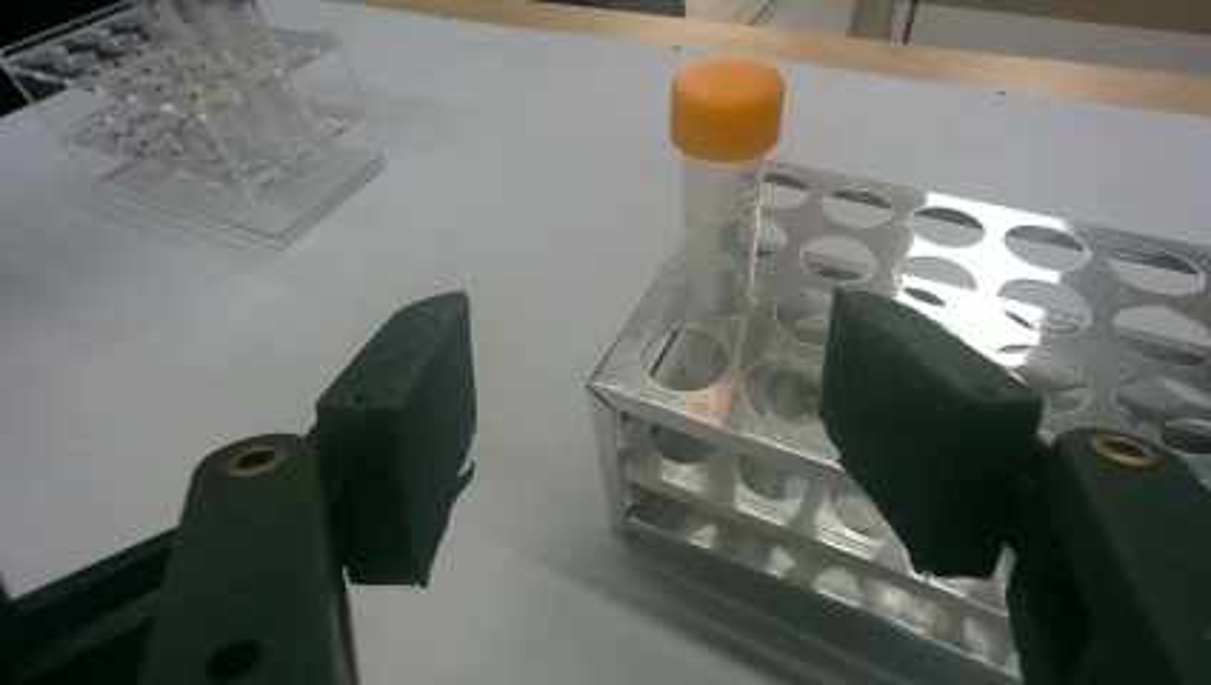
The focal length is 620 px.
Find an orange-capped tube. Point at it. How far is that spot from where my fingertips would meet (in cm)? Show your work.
Where the fingertips would meet: at (653, 378), depth ≈ 11.2 cm
Orange-capped tube: at (729, 92), depth ≈ 11.1 cm
Forward = object depth − fingertip depth = 11.1 − 11.2 = -0.1 cm
Right of the fingertips ≈ 1.4 cm
Down from the fingertips ≈ -5.1 cm
Distance = √(forward² + right² + down²) = √((-0.1)² + 1.4² + (-5.1)²) = 5.3 cm
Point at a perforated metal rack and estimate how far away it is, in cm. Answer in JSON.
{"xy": [1075, 298], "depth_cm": 14.4}
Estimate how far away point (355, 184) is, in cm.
33.4
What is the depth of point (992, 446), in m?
0.07
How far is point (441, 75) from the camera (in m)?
0.42
